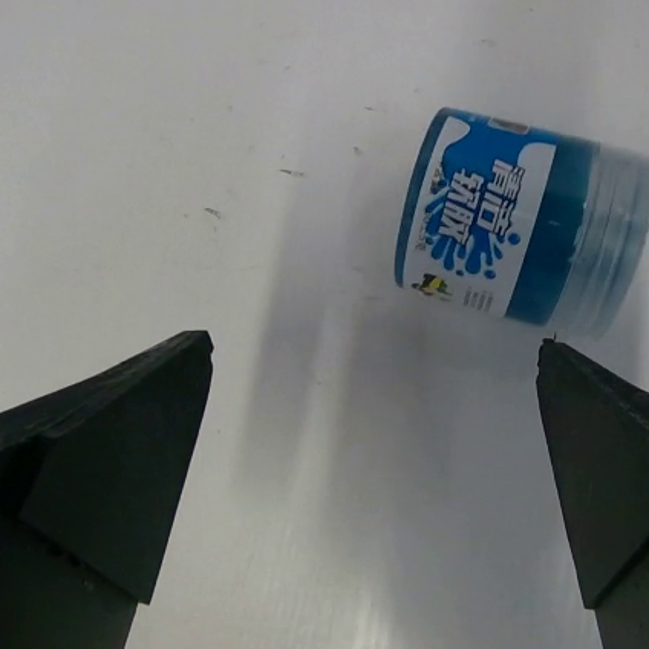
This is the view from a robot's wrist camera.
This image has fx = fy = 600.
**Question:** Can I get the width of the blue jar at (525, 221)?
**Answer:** 6.8 centimeters, roughly.

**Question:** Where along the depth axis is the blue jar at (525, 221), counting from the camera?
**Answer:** Estimated at 17.2 centimeters.

